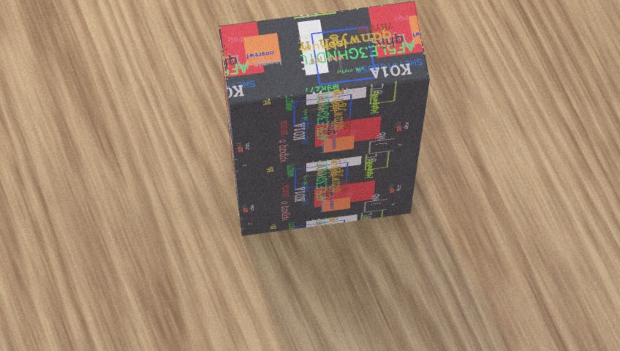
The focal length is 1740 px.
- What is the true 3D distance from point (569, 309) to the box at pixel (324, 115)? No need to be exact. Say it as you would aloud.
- One hundred ninety-nine millimetres
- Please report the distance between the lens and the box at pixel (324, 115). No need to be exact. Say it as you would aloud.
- Eight hundred twenty-two millimetres
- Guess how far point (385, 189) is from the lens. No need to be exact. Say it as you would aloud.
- Nine hundred sixteen millimetres
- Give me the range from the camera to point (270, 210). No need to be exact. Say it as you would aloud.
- Nine hundred twenty-one millimetres
